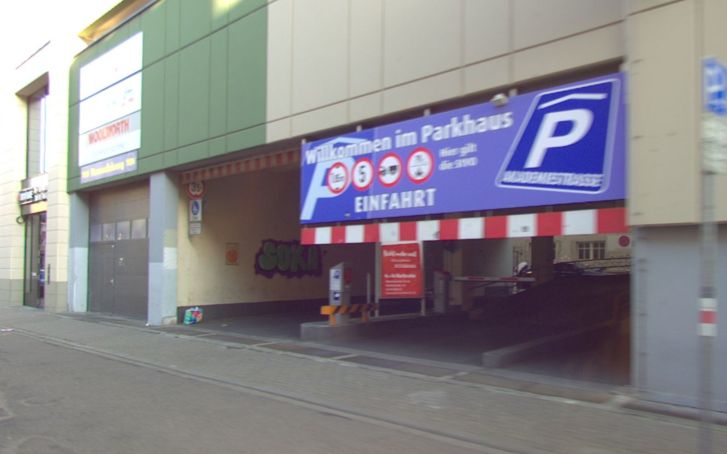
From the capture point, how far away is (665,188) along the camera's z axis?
5.93 metres

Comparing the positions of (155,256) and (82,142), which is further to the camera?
(82,142)

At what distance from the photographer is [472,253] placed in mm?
15048

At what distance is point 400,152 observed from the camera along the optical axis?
8809 millimetres

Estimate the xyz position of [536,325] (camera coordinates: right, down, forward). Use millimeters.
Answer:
(4227, 2327, 13016)

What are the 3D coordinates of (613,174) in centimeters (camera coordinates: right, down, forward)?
(301, -62, 647)

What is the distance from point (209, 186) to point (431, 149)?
29.5 feet

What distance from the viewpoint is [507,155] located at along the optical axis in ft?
24.5

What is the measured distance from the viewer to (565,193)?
687 centimetres

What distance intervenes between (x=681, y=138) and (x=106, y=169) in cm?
1555

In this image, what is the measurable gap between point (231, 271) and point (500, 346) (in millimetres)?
8837

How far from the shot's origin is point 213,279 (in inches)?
613

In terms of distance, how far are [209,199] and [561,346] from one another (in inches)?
408

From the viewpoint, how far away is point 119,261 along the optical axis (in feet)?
55.4

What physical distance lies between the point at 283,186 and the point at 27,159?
12271 millimetres

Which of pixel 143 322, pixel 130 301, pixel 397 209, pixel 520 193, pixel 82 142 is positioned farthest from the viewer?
pixel 82 142

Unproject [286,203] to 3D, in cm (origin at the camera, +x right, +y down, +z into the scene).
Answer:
(-244, -74, 1761)

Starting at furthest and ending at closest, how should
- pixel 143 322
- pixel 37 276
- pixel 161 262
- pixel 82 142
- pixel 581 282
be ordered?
pixel 37 276, pixel 581 282, pixel 82 142, pixel 143 322, pixel 161 262

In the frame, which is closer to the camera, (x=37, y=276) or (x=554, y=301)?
(x=554, y=301)

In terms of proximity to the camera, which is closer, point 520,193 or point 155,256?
point 520,193

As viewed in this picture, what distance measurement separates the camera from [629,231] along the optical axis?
6.33 meters

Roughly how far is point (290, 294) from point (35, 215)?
447 inches

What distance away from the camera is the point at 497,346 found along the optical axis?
32.7 feet
